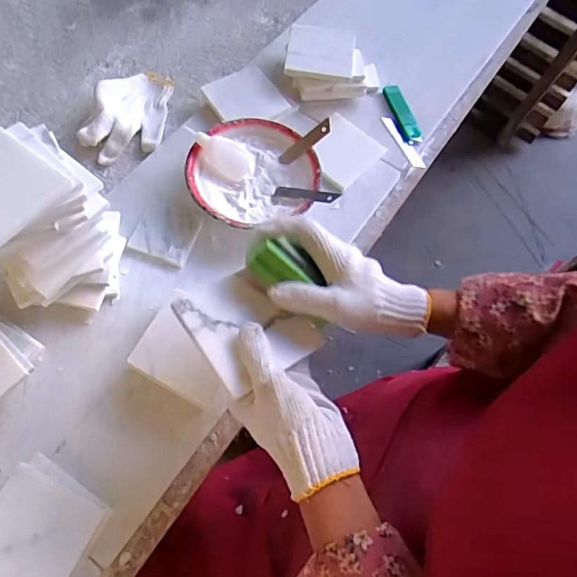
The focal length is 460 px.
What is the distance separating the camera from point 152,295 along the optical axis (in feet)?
1.859

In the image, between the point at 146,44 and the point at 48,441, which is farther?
the point at 146,44

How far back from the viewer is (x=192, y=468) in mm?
506

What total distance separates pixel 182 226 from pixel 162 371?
0.682 ft

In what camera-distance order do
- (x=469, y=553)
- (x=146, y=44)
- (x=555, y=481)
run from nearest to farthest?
1. (x=555, y=481)
2. (x=469, y=553)
3. (x=146, y=44)

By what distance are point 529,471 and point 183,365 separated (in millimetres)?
326

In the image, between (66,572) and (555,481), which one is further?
(66,572)

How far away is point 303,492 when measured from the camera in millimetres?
333

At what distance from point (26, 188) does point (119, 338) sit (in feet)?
0.705

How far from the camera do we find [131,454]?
494 mm

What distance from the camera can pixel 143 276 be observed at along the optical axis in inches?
22.68

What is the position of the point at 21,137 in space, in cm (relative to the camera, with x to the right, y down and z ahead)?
(-26.0, -14.5, 41.9)

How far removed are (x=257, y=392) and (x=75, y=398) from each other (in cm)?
26.6

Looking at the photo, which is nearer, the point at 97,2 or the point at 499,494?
the point at 499,494

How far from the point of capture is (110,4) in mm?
805

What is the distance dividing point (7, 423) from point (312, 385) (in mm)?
344

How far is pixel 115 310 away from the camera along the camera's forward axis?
55.1 centimetres

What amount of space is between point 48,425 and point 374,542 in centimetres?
36.4

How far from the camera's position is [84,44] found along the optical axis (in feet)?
2.459

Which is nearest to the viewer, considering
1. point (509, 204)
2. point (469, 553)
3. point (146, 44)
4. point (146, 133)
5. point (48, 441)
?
point (469, 553)

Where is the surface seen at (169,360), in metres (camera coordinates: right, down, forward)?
(-0.132, 0.078, 0.490)

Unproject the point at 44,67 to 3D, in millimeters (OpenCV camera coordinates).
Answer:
(-411, -368, 724)

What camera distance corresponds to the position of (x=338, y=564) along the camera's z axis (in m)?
0.323
